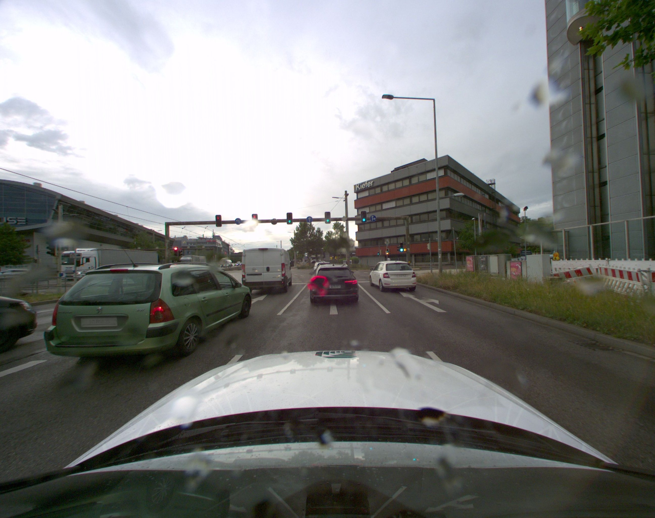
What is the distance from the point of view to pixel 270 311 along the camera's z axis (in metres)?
7.51

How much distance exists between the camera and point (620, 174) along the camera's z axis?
52.3ft

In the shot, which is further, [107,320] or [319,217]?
[319,217]

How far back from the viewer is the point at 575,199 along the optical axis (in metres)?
18.8

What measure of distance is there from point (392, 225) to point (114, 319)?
53.7 m

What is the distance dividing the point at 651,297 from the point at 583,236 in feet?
58.3

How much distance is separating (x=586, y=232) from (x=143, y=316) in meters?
26.0

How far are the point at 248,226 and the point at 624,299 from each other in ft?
73.6

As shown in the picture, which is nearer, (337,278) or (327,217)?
(337,278)

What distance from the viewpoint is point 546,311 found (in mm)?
5939

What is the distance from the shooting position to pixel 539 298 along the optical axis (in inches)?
261

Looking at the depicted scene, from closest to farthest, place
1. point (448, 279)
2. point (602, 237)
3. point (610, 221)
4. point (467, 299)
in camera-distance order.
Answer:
point (467, 299)
point (448, 279)
point (610, 221)
point (602, 237)

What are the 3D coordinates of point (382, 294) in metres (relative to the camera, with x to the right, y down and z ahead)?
(2.23, 1.61, 10.94)

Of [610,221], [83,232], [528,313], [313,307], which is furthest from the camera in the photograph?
[83,232]

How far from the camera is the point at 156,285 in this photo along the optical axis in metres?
3.64

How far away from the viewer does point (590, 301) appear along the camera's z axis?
226 inches

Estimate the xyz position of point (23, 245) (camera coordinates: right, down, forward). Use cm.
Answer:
(-5272, -205, 4190)

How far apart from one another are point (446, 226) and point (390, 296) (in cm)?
4010

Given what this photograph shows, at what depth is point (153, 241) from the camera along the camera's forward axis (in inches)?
2652

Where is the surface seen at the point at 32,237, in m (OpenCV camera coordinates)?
(-59.67, -3.94, 48.89)

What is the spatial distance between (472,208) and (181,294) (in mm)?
60703

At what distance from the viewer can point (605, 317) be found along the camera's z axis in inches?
193
